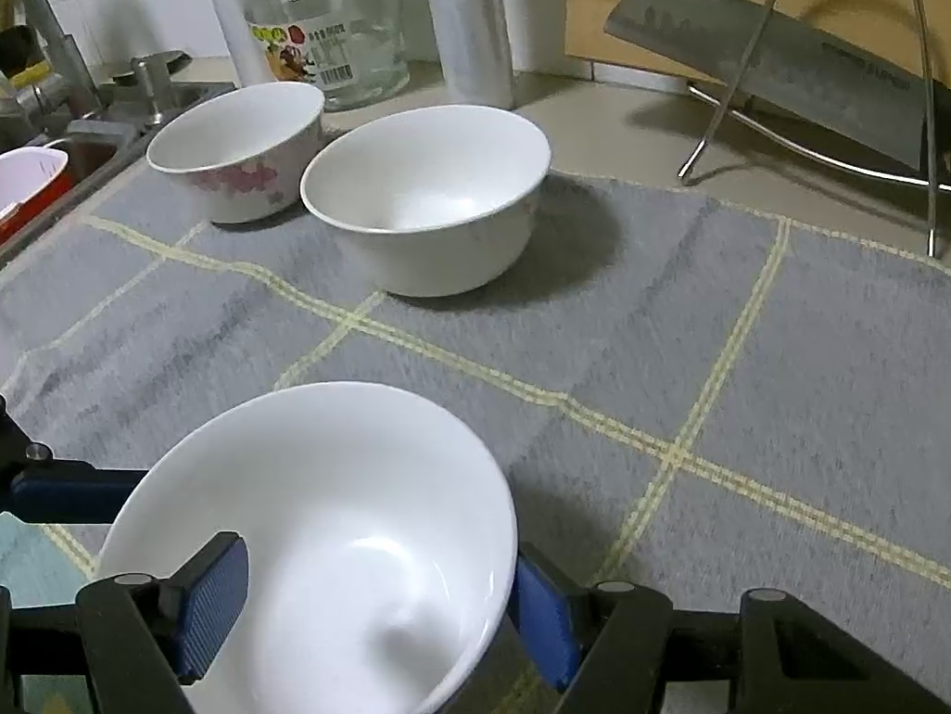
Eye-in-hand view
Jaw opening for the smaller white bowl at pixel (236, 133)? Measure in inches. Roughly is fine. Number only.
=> 3
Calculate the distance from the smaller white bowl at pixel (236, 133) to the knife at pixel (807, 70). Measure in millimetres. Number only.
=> 336
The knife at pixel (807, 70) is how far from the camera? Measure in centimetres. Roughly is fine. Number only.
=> 25
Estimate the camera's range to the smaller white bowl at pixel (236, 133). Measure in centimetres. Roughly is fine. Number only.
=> 42
